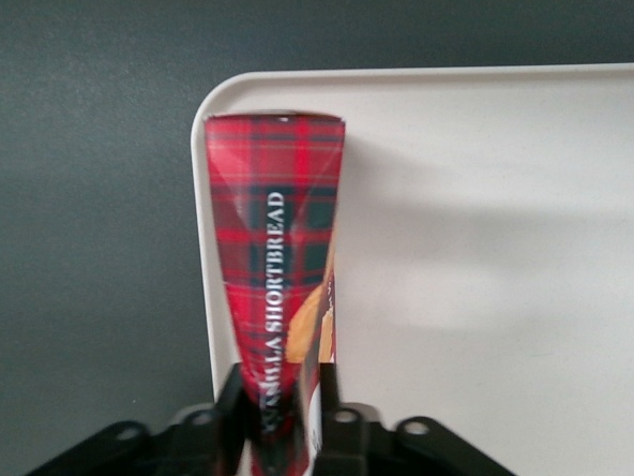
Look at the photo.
From where the picture was taken, the red cookie box at column 276, row 297 is about 11.9 centimeters away.
Out of the surface at column 481, row 459 and the surface at column 157, row 144, the one further from the camera is the surface at column 157, row 144.
The estimated depth of the surface at column 570, row 169 from the camera is 22.9 centimeters.
The z-distance from the camera to the surface at column 421, row 167 is 22.5 centimeters.
